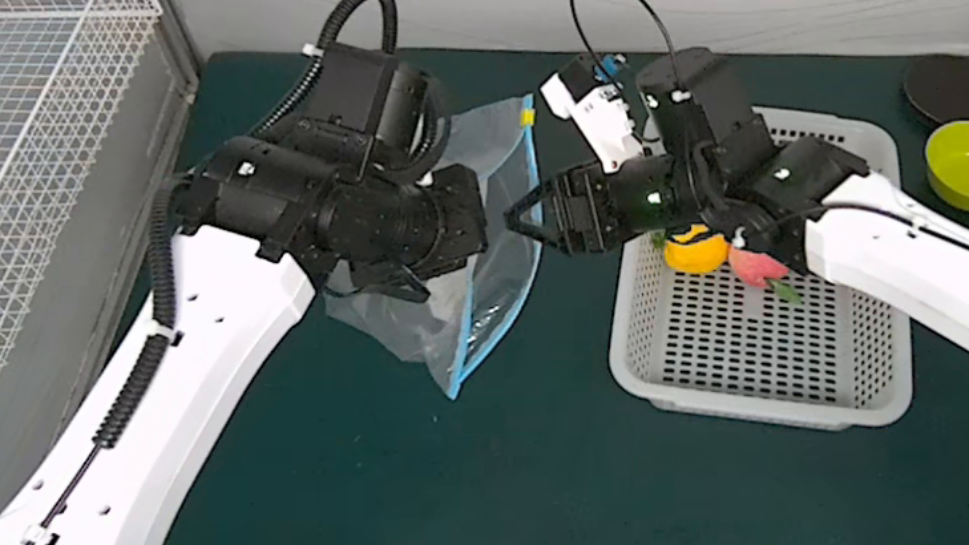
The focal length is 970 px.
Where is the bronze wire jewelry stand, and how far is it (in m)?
(941, 92), 1.183 m
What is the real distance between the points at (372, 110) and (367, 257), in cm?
8.4
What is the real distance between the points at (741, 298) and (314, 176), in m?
0.599
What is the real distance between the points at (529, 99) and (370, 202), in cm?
27.8
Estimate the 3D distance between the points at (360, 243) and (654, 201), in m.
0.242
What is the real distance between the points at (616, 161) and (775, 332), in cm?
34.7
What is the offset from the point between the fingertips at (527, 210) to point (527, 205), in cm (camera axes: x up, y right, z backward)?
0.7, 0.4, 4.7
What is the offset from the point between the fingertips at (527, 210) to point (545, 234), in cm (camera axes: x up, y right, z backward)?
-1.5, 1.9, 5.3
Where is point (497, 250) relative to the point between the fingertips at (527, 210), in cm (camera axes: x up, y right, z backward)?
-3.8, -3.0, -4.9
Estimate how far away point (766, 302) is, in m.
1.012
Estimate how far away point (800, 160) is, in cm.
63.9
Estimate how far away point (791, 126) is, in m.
1.051
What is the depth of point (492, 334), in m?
0.790
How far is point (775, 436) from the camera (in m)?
0.925
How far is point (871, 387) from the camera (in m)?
0.900
